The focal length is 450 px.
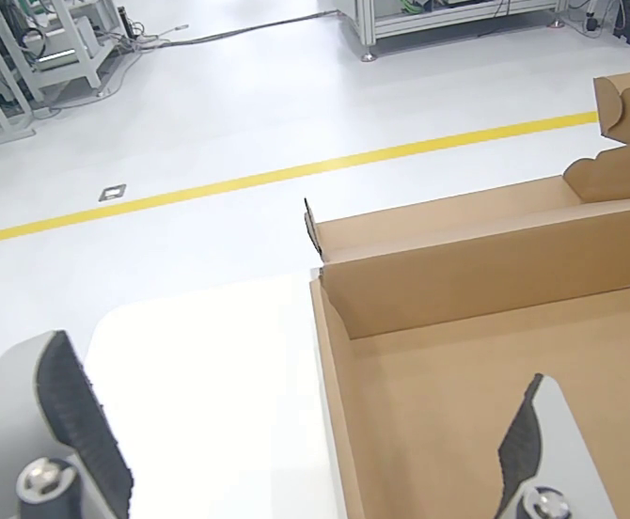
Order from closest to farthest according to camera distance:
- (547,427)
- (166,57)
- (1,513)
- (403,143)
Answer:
(1,513) < (547,427) < (403,143) < (166,57)

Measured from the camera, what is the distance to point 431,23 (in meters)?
2.689

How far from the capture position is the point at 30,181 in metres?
2.238

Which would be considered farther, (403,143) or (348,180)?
(403,143)

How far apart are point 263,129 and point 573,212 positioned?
204.5cm

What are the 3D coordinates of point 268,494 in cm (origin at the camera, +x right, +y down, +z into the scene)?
(-2.9, 14.9, 26.4)

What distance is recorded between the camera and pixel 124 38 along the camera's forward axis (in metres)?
3.444

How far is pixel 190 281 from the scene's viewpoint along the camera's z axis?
1473mm

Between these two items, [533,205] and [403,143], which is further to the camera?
[403,143]

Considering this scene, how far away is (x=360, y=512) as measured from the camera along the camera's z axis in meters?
0.181

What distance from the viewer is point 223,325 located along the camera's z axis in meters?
0.393

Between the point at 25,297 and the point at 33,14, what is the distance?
232.6 cm

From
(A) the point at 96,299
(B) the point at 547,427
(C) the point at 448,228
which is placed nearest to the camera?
(B) the point at 547,427

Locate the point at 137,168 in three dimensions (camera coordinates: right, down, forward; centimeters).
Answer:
(-82.4, -42.0, 215.6)

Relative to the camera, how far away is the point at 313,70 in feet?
8.998

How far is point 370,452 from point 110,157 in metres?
2.395

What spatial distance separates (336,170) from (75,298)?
1.090 metres

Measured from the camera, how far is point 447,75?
2432mm

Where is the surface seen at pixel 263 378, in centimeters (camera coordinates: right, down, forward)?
(-4.0, 9.2, 34.2)

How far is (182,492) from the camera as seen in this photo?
271mm

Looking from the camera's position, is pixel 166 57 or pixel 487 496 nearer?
pixel 487 496

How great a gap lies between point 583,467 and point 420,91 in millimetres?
2435

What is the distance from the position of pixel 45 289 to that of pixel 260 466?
157.7cm
